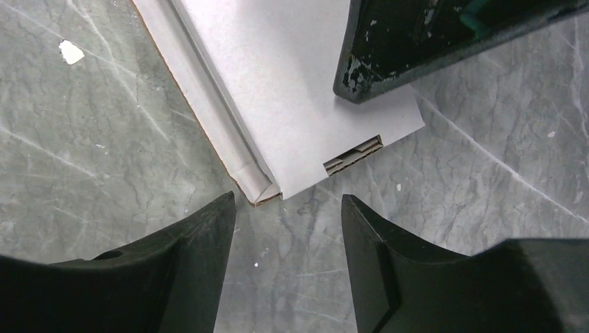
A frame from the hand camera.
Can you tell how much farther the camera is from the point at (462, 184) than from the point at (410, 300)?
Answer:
roughly 0.128m
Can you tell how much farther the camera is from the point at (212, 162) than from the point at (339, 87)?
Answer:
roughly 0.039m
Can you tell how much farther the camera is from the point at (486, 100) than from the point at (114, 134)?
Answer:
roughly 0.031m
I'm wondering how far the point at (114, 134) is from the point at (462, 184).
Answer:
roughly 0.200m
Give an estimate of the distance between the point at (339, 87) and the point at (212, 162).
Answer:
roughly 0.079m
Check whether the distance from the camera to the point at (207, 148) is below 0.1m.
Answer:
no
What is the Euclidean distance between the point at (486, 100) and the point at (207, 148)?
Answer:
roughly 0.164m
